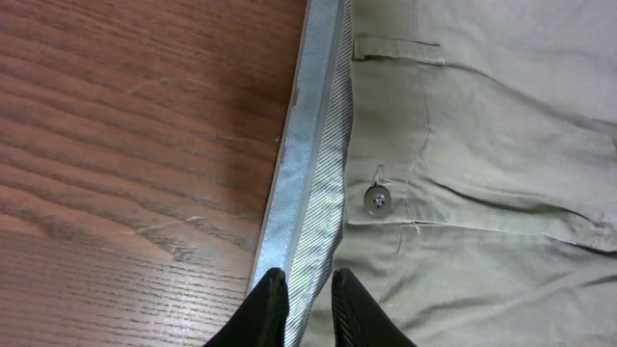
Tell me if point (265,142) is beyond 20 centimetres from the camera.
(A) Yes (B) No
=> B
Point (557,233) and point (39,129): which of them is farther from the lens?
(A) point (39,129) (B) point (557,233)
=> B
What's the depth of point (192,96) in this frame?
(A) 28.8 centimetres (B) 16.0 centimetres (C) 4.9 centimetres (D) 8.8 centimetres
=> B
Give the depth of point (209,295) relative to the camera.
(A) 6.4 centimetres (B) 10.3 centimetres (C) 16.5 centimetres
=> C
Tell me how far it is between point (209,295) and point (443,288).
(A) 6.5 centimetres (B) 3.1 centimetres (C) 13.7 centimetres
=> C
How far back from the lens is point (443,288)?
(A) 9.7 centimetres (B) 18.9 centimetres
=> B
